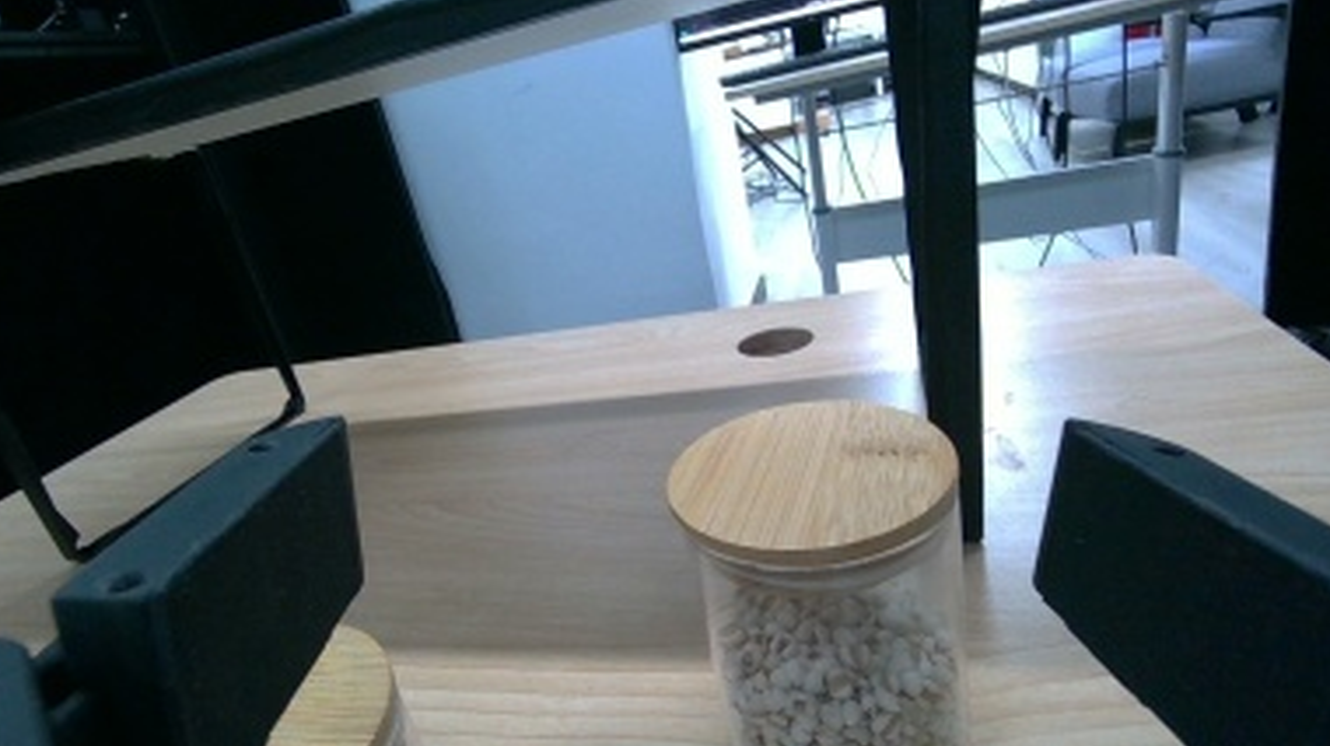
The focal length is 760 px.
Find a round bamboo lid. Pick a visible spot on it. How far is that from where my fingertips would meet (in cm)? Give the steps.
Where the fingertips would meet: pixel (688, 466), depth: about 11.2 cm
Round bamboo lid: pixel (817, 481), depth: about 17.3 cm
Forward = object depth - fingertip depth = 17.3 - 11.2 = 6.1 cm
Right of the fingertips: about 3.4 cm
Down from the fingertips: about 0.8 cm
Straight-line distance = sqrt(forward^2 + right^2 + down^2) = sqrt(6.1^2 + 3.4^2 + 0.8^2) = 7.0 cm
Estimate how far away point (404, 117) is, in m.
1.964
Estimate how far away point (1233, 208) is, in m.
2.425
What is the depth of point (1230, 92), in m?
2.764
